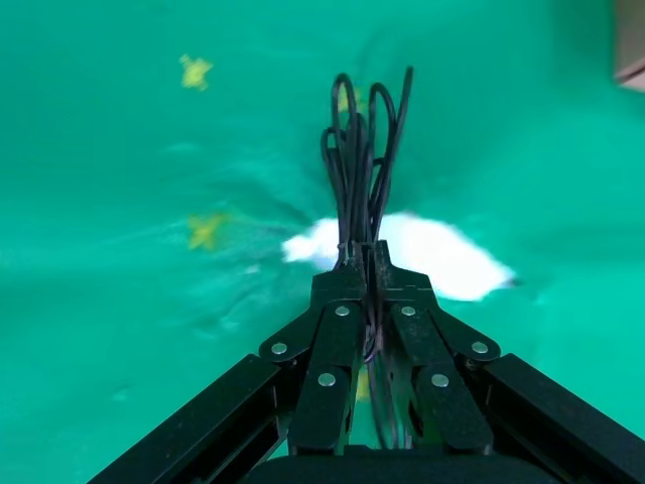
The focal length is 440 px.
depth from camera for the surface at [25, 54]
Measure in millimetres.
174

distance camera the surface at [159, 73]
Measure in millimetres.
180

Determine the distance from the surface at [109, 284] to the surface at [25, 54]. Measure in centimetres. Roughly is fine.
10

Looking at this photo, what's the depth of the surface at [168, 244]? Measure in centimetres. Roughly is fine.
17

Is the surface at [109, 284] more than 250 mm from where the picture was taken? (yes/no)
No.

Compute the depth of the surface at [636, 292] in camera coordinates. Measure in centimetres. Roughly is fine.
21

